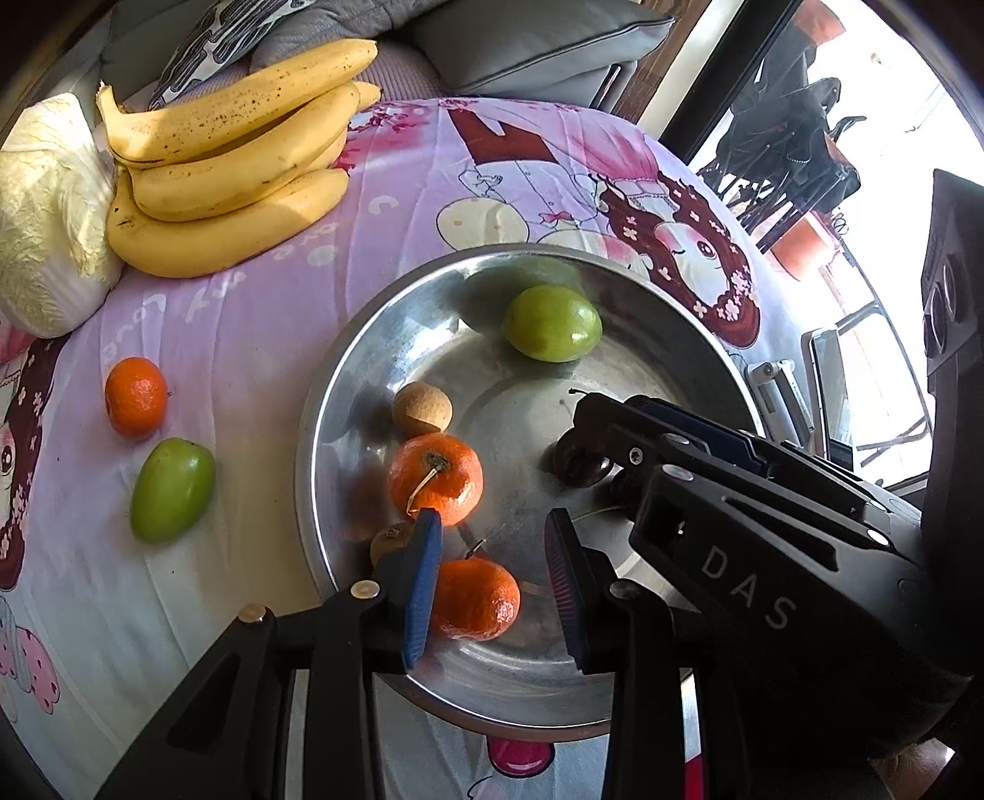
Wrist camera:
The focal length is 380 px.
Input: Give me the width of the green fruit @ (551, 323), please. Say it as you would aloud.
Output: Five centimetres
Input: Which of the steel bowl @ (432, 328) and the small orange @ (476, 596) is the camera farther from?
Output: The steel bowl
Input: From the camera, how far is the green fruit @ (551, 323)? Say it as you would aloud.
Output: Seventeen centimetres
